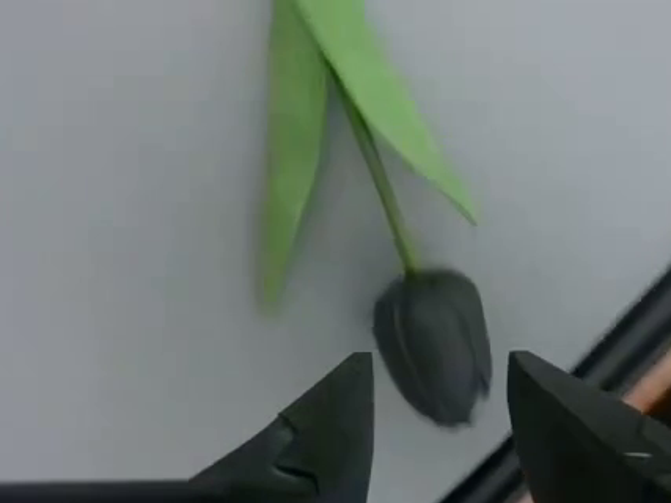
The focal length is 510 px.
The dark tulip at (429, 329) remains still. In the picture, must the green stem at (360, 128) travel down or up to get to it?
down
Does the dark tulip at (429, 329) have a width smaller than 2.9 in? (yes/no)
yes
